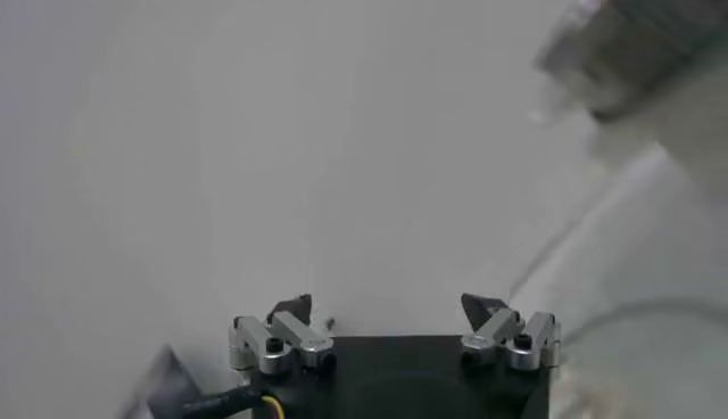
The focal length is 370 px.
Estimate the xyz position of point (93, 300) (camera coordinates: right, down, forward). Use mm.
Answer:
(-628, 199, 848)

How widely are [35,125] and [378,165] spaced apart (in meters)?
0.766

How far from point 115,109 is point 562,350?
89.0 centimetres

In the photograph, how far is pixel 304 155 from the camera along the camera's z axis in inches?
27.12

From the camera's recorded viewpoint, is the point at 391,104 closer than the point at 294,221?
Yes

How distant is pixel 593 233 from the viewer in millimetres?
539

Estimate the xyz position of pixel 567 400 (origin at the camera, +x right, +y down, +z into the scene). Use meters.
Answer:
(0.156, 0.146, 0.289)

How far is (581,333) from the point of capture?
393 millimetres

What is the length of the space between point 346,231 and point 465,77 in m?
0.334

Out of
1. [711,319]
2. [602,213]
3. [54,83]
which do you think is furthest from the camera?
[54,83]

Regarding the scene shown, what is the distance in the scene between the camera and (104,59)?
2.459 ft

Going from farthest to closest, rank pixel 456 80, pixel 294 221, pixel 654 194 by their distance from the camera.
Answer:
1. pixel 294 221
2. pixel 456 80
3. pixel 654 194

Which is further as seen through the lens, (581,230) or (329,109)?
(329,109)

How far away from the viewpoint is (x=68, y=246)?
0.842 meters

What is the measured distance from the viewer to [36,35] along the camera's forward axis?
2.543 feet

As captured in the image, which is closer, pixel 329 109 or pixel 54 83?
pixel 329 109

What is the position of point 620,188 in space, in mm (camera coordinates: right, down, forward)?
(382, -37, 559)

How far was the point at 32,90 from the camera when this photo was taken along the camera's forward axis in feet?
2.614

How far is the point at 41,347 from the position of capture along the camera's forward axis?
2.965 feet

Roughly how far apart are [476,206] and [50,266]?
3.152ft

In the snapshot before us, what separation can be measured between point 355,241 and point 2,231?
85.9 cm

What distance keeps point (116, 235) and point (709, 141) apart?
964mm

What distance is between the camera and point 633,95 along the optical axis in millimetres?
265
